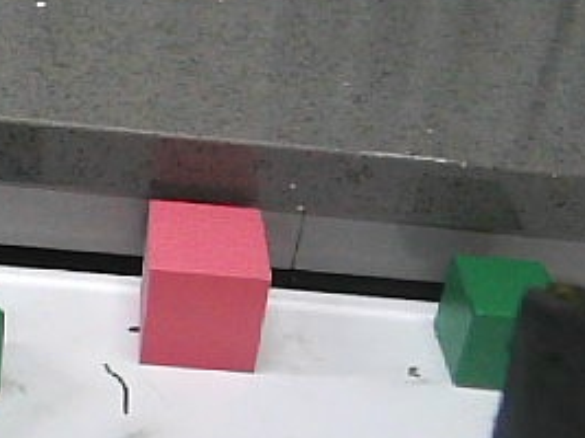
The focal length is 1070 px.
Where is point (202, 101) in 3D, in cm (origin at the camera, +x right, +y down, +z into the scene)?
(-4.9, -6.4, 58.8)

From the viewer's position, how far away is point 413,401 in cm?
56.4

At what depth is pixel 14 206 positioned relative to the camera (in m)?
0.577

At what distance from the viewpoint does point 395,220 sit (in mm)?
598

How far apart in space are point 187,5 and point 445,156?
21.4 cm

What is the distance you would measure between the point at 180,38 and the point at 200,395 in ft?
0.747

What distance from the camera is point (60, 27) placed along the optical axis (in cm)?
63.7

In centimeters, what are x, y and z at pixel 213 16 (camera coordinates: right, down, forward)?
(-5.0, -13.1, 68.8)

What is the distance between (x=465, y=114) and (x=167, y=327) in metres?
0.215

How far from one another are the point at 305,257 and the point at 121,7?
20.4 cm

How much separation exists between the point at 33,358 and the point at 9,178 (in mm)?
96

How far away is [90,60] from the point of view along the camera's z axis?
608 millimetres

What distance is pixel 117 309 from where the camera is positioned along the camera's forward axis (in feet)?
1.895

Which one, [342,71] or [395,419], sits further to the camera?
[342,71]

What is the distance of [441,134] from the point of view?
60.1 cm

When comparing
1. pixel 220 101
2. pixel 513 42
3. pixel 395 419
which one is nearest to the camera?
pixel 395 419

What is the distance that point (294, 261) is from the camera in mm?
614

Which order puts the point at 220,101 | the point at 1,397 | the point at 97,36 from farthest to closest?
the point at 97,36 > the point at 220,101 > the point at 1,397

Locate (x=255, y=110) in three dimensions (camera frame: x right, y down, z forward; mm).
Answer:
(-20, -59, 590)

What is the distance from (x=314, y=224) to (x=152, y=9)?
0.620ft

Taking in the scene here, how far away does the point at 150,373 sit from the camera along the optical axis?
1.785 ft

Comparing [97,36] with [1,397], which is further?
[97,36]
